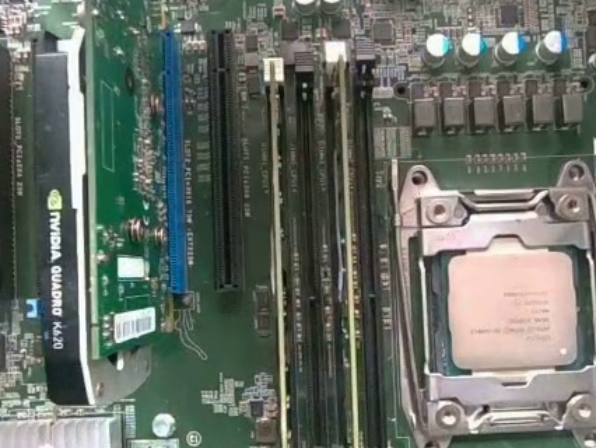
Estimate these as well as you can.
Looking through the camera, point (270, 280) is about 19 cm away.
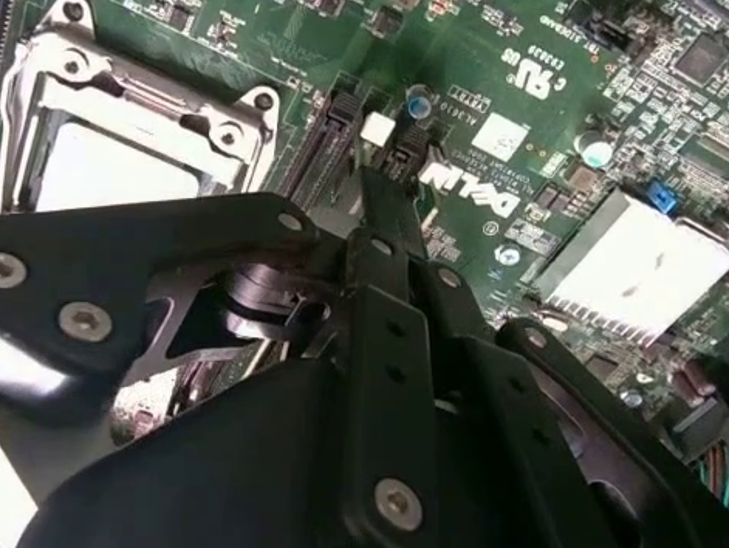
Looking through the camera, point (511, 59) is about 17 cm away.
